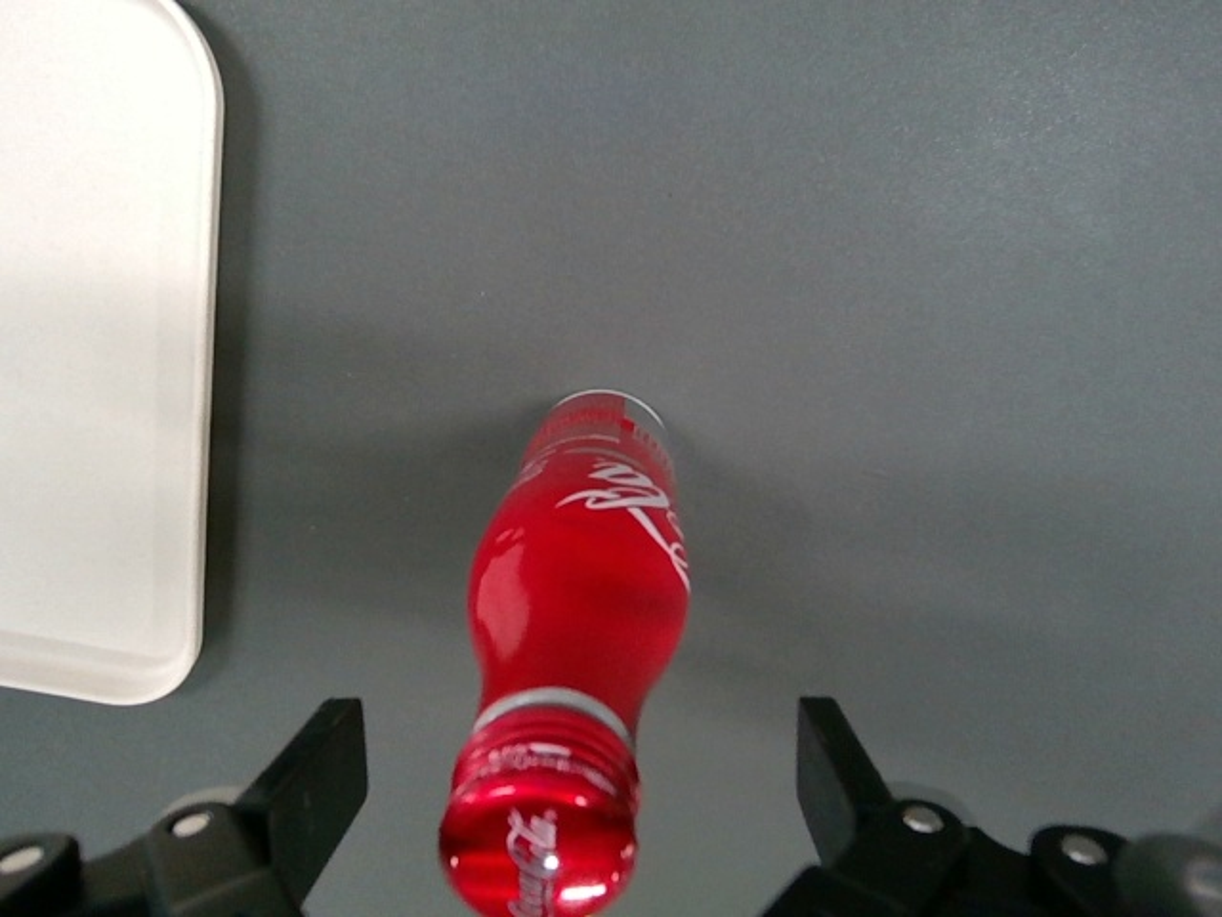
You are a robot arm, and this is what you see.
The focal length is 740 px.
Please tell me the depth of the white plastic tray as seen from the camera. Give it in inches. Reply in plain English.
Seen from the camera, the white plastic tray lies at a depth of 9.5 inches.

